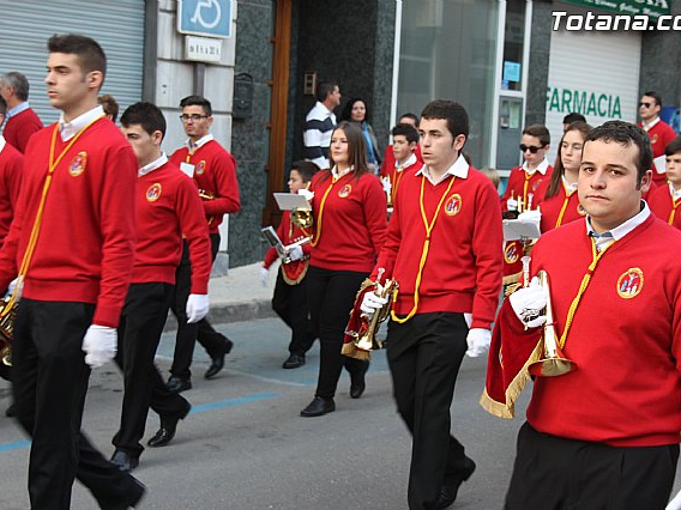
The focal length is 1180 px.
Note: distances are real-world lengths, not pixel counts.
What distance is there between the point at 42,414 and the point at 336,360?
3.28 m

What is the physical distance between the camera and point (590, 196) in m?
3.49

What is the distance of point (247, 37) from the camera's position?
12859mm

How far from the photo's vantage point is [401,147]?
10434mm

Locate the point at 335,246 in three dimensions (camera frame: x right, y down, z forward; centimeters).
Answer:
(-4, -6, 781)

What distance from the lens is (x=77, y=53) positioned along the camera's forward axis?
4.56m

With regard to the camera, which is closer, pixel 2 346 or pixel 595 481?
pixel 595 481

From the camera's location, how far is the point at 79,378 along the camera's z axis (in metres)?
4.53

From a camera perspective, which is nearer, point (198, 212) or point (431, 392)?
point (431, 392)

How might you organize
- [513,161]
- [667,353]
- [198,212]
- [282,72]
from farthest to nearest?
[513,161] → [282,72] → [198,212] → [667,353]

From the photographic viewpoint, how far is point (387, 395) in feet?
27.0

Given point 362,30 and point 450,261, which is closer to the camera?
point 450,261

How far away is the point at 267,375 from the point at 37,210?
439cm

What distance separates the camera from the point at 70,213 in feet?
14.8

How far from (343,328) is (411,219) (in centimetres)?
214

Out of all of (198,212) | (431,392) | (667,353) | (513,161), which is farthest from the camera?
(513,161)

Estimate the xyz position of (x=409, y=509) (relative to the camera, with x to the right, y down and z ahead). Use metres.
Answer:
(0.32, 1.16, 5.37)

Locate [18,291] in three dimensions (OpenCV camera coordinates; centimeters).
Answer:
(-127, 14, 463)

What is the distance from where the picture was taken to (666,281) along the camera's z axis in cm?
338

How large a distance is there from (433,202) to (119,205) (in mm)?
1665

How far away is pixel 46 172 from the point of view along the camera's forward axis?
4.55m

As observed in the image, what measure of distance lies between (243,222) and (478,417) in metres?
6.12

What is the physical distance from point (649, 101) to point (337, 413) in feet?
27.2
